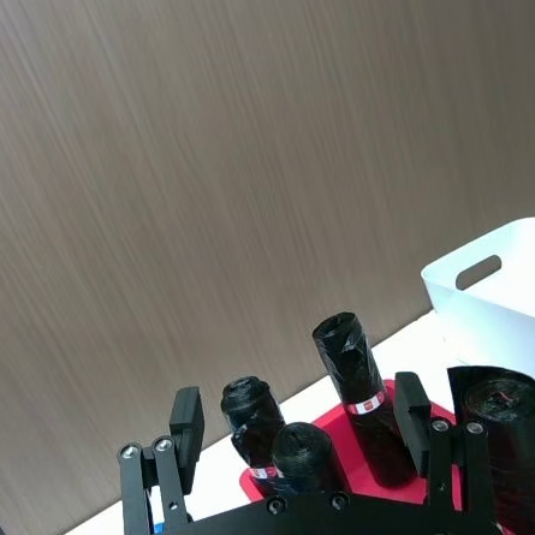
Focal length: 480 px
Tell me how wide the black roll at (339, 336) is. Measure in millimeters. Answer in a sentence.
From the image, the width of the black roll at (339, 336) is estimated at 39 millimeters.
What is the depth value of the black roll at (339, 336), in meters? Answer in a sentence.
From where the picture was taken, the black roll at (339, 336) is about 0.399 meters away.
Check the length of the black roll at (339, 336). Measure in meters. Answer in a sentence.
The object referred to as the black roll at (339, 336) is roughly 0.162 meters long.
